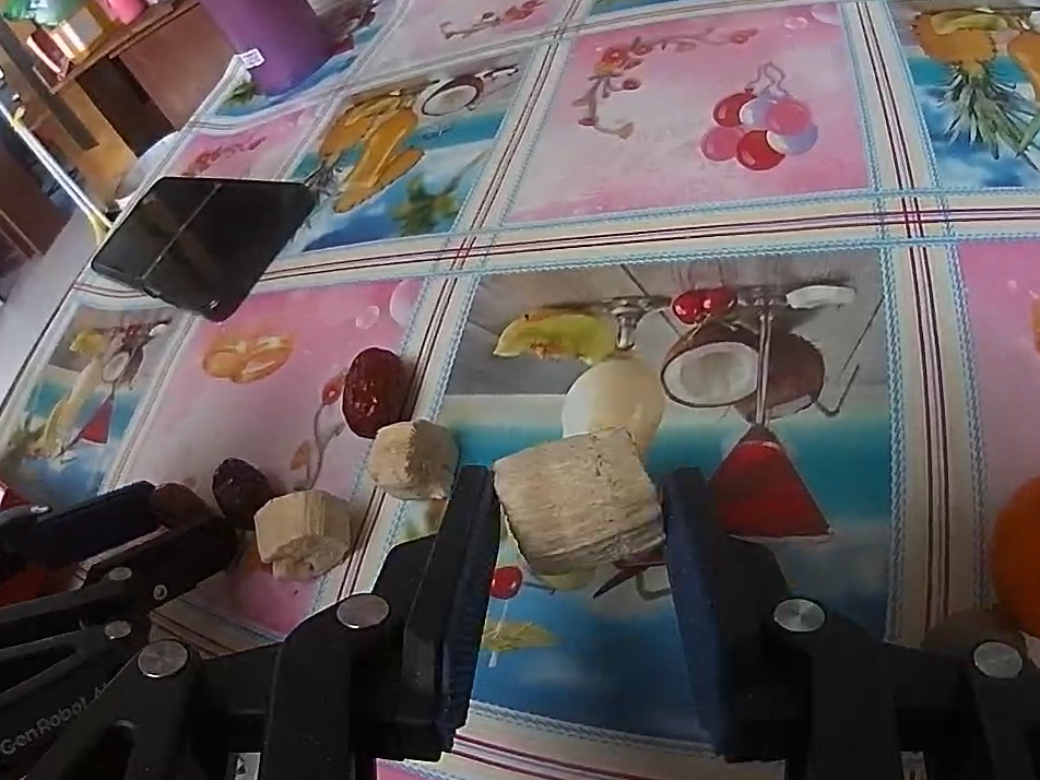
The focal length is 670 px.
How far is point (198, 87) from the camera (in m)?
1.377
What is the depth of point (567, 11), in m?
0.328
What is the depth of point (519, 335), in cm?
19.7
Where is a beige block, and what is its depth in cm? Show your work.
Location: (580, 498)
Edge pixels: (509, 522), (651, 481)
Span in pixels = √((651 - 509)² + (522 - 481)²) = 148 px
Physical span ≈ 2.5 cm
Depth = focal length × physical span / span in pixels = 670 × 2.5 / 148 = 11.3 cm
